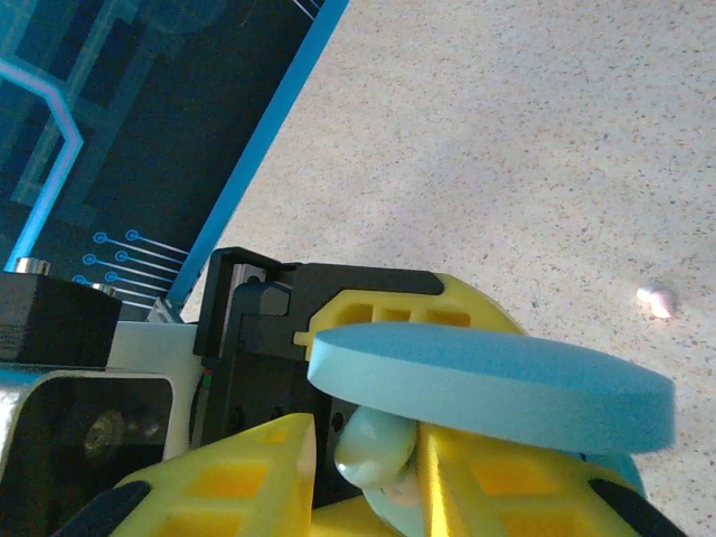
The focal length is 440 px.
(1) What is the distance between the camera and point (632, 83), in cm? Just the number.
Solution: 36.9
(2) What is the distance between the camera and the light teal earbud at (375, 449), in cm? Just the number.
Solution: 8.4
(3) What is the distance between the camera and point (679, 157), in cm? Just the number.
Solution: 33.4
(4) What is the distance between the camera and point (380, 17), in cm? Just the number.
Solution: 58.4
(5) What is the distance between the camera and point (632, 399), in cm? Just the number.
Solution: 5.5
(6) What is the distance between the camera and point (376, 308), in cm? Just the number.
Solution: 11.0
